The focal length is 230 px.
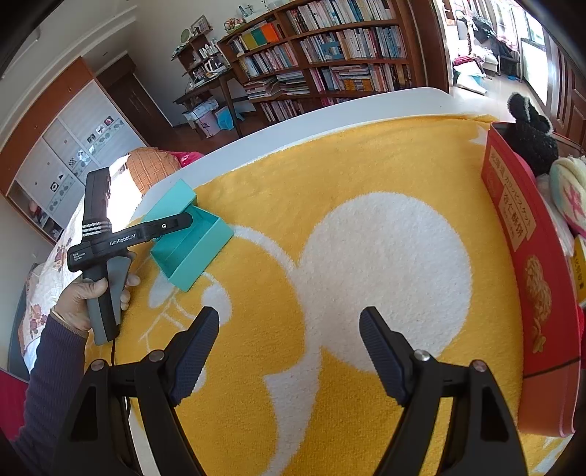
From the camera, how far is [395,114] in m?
0.28

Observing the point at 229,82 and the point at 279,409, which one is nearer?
the point at 279,409

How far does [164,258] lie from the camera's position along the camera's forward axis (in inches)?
10.52

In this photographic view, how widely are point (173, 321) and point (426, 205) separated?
0.885 ft

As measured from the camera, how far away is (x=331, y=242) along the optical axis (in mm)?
187

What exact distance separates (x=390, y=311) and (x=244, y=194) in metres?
0.23

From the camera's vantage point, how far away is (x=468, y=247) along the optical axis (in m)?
0.13

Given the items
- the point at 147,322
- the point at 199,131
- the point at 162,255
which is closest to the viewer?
the point at 147,322

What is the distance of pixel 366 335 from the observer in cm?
9.9

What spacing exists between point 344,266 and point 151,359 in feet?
0.47

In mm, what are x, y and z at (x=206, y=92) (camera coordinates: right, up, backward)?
(-1133, 2193, -2402)

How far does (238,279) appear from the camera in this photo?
204 millimetres

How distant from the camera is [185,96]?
6.443ft

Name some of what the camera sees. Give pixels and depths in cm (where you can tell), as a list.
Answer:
- teal box (190,238): 27.3 cm
- red container (527,278)
- black plush toy (531,136)

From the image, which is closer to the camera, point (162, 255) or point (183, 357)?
point (183, 357)

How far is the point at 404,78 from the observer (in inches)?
34.80

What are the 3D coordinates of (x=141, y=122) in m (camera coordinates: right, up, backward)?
(-3.190, 2.788, -3.529)

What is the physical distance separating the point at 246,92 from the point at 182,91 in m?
1.54
